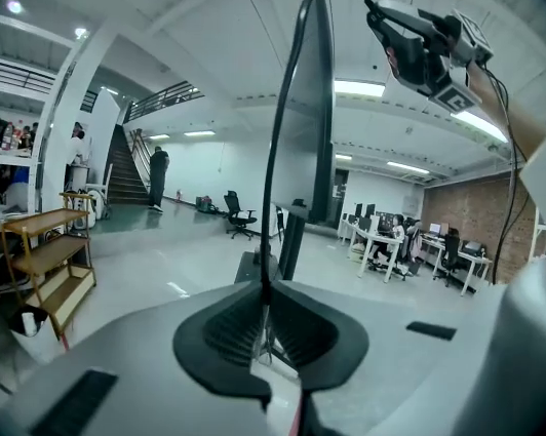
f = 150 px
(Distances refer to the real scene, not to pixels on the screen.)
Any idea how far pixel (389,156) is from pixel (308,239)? Approx. 3.41 meters
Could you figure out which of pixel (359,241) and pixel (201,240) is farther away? Pixel (359,241)
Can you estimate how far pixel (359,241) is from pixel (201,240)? Approx. 3.57 meters
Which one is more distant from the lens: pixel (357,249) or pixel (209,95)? Pixel (357,249)
